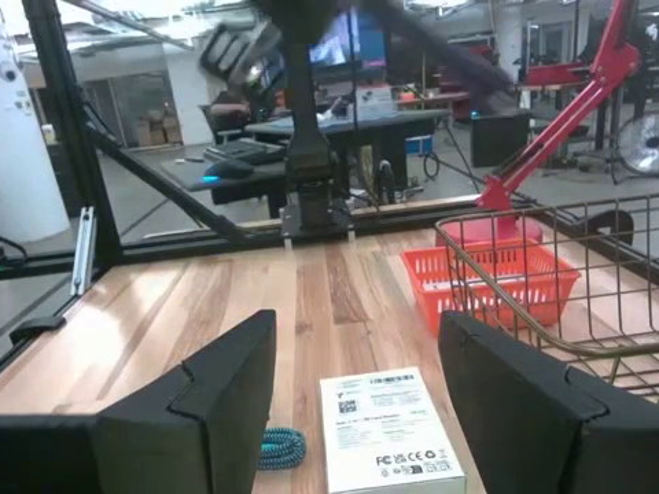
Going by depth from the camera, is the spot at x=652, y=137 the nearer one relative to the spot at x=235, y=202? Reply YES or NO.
NO.

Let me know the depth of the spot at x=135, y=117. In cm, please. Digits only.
391

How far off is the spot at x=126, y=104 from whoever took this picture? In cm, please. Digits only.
385

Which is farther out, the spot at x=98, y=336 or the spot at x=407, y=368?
spot at x=98, y=336

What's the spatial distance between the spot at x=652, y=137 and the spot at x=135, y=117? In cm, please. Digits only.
435

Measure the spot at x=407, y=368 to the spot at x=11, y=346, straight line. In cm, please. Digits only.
47

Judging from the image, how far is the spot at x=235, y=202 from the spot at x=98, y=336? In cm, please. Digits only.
64

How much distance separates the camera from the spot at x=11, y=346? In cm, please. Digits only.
52

